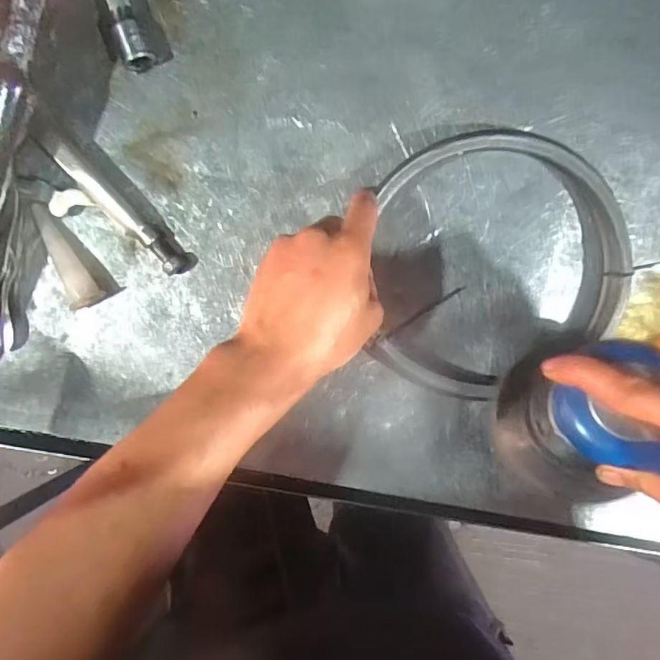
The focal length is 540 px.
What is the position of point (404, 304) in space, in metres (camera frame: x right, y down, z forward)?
(0.059, -0.020, 0.426)

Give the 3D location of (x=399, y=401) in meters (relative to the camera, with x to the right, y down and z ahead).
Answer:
(0.056, 0.058, 0.429)

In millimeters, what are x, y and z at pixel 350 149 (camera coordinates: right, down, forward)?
(16, -138, 420)

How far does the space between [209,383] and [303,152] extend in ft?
0.698

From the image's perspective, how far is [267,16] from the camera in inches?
16.48

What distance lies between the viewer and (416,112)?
415 mm

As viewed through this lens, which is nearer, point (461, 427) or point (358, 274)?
point (358, 274)

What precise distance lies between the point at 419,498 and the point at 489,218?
0.223m

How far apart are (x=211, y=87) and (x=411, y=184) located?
17.1 cm

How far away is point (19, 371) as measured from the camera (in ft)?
1.382

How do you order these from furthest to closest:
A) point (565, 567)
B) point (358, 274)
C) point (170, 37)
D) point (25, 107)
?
point (565, 567) → point (170, 37) → point (25, 107) → point (358, 274)

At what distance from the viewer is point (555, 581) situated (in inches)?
58.44

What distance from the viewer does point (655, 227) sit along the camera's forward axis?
42.3 centimetres

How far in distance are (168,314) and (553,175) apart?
1.025 ft

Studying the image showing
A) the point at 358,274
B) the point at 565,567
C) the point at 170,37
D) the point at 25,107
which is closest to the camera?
the point at 358,274

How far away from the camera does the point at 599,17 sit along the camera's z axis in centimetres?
40.9

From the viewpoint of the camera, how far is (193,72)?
0.420 metres

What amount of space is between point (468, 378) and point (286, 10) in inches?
12.33

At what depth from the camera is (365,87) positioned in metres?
0.417

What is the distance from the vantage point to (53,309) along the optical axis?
1.385 ft

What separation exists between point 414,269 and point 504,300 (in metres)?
0.073

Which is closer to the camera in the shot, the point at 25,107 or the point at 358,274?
the point at 358,274
